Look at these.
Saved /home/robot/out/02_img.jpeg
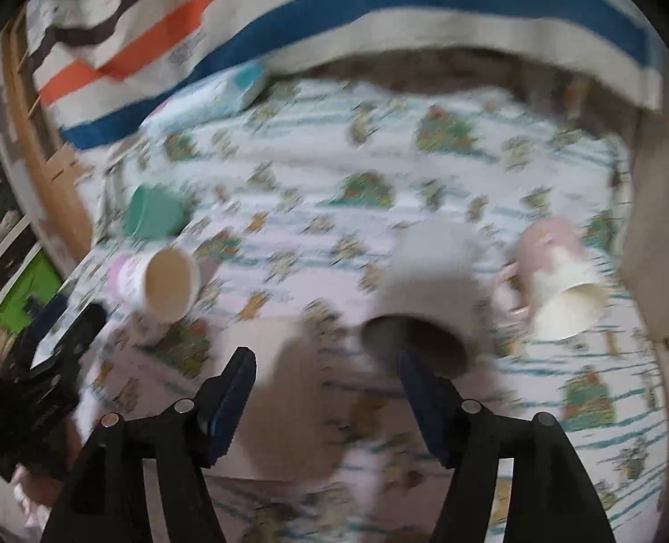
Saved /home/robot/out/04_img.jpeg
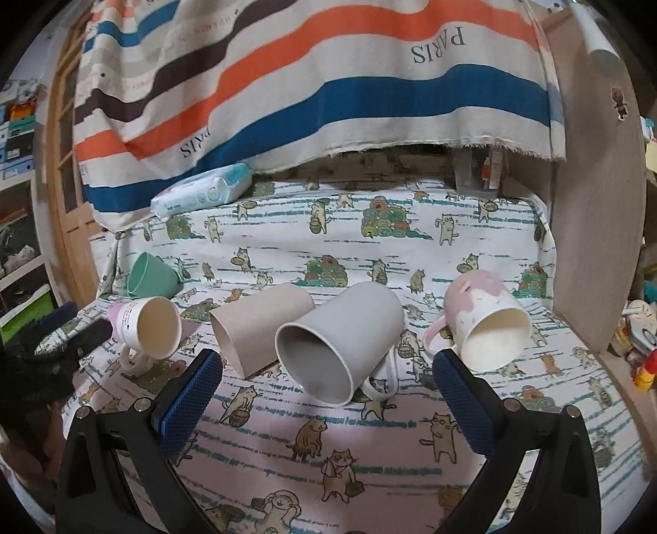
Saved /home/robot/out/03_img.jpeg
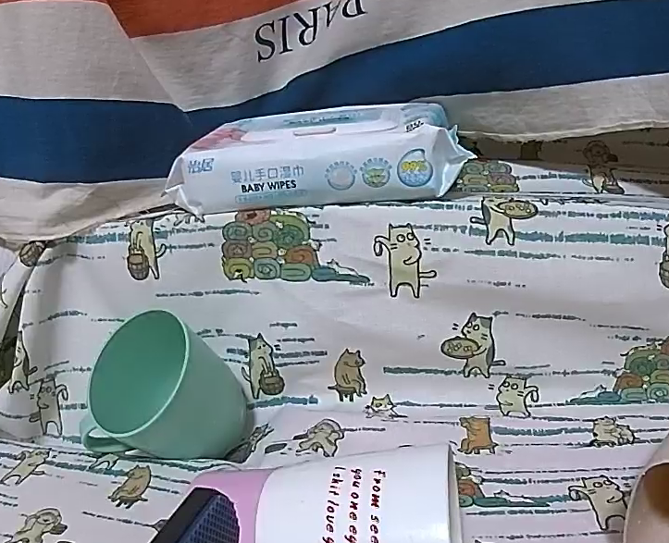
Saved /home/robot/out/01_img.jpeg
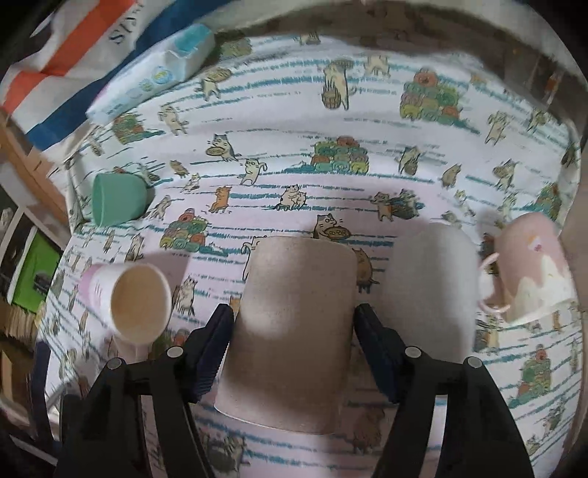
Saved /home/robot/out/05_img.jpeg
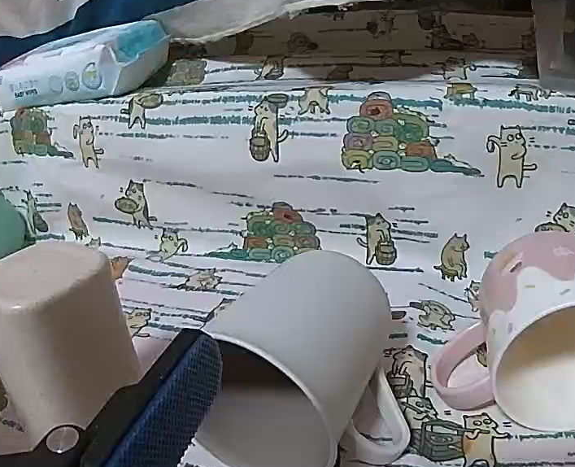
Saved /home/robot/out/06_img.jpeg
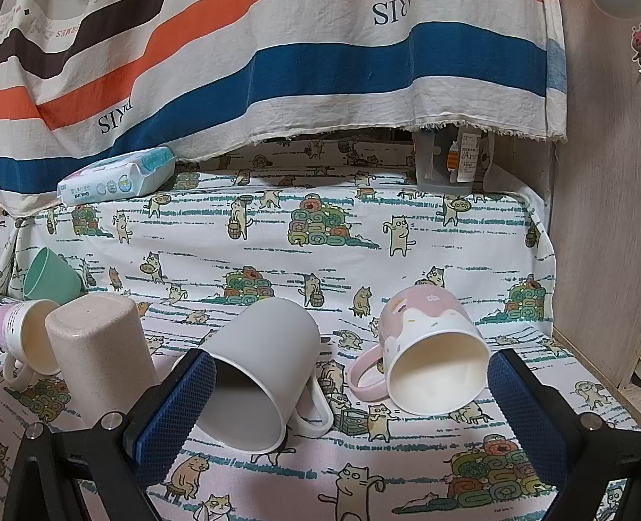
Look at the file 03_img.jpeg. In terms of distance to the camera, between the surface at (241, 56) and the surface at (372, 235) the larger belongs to the surface at (241, 56).
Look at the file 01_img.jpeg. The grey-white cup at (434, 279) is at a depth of 12 cm.
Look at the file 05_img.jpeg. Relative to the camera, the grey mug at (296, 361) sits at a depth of 19 cm.
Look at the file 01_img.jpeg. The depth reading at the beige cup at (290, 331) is 10 cm.
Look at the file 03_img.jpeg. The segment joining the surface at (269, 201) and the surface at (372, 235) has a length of 8 cm.
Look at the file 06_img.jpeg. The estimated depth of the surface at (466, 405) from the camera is 24 cm.
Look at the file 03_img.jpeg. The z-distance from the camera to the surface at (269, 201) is 41 cm.
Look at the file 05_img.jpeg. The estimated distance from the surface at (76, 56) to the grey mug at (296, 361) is 41 cm.
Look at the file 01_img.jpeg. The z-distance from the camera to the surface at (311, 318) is 10 cm.
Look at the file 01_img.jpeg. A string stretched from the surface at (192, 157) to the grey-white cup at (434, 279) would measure 32 cm.
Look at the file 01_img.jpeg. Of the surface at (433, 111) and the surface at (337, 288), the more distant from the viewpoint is the surface at (433, 111).
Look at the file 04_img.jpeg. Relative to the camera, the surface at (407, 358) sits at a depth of 26 cm.
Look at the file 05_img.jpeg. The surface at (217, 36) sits 48 cm from the camera.
